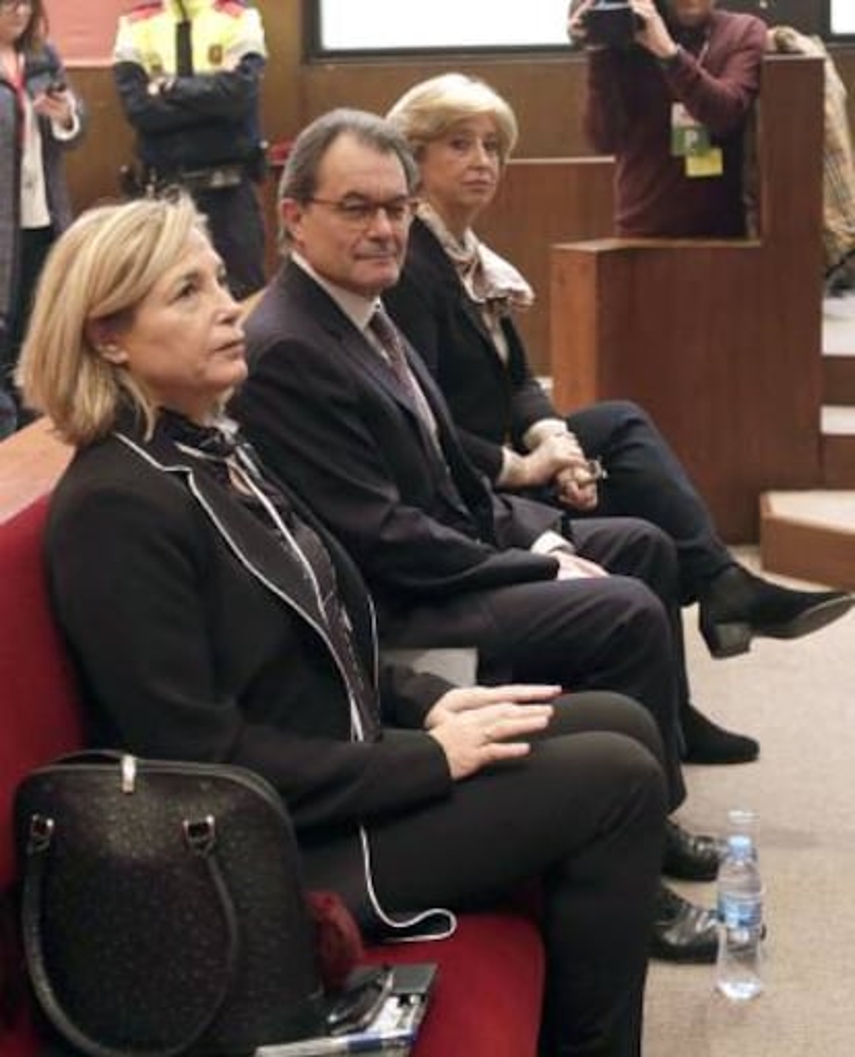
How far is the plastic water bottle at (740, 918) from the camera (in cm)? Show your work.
Edge pixels: (740, 834), (740, 1002)
True span ≈ 24.0 cm
Span in the image = 1002 − 834 = 168 px
Focal length ≈ 2950 px
Depth = focal length × true span / span in the image = 2950 × 24.0 / 168 = 421.4 cm
